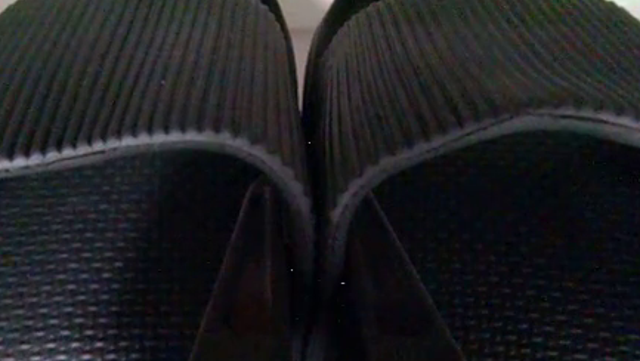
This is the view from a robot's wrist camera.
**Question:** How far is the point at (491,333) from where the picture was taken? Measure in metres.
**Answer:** Its depth is about 0.117 m.

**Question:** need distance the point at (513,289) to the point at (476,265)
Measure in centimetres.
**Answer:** I'd say 1.0 cm.

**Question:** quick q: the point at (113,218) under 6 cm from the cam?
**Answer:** No.

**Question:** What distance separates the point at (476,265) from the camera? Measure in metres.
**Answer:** The point at (476,265) sits about 0.126 m away.

